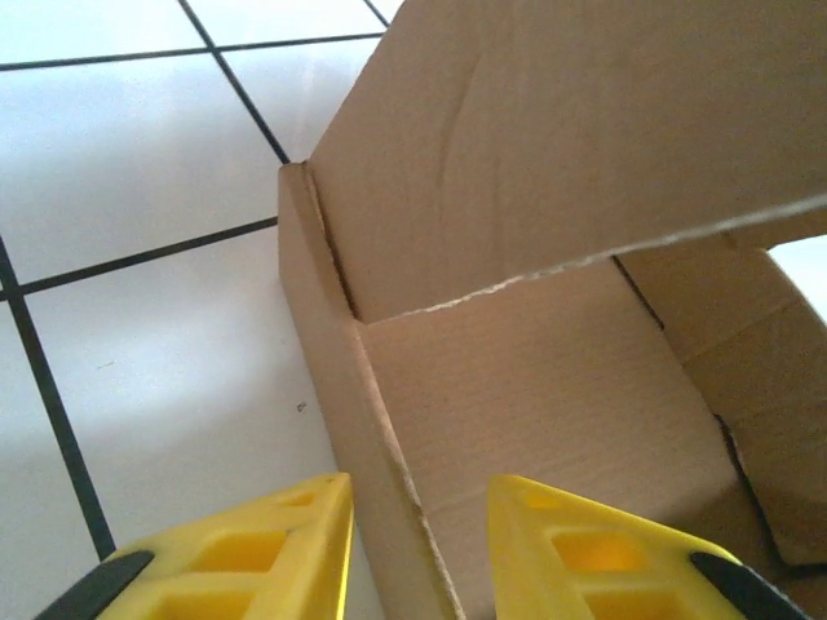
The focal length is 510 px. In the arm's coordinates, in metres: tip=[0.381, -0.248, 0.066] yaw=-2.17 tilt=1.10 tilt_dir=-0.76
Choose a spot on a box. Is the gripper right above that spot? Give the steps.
Box: at (589, 244)
Where the gripper would land: (410, 506)
Error right in the picture ≈ 0.006 m
Error up in the picture ≈ 0.018 m
Picture right, in the arm's axes = (cos(yaw), sin(yaw)) = (cos(-2.17), sin(-2.17)) = (-0.564, -0.826)
Picture up, in the arm's axes = (-sin(yaw), cos(yaw)) = (0.826, -0.564)
Move = error right × picture right + error up × picture up = 0.006 × (-0.564, -0.826) + 0.018 × (0.826, -0.564) = (0.011, -0.015) m
Target = tip + move = (0.381, -0.248) + (0.011, -0.015) = (0.392, -0.263) m
Length of the move = √(0.011² + (-0.015)²) = 0.019 m
Lined up (within 0.02 m)? 0.019 < 0.02, so yes
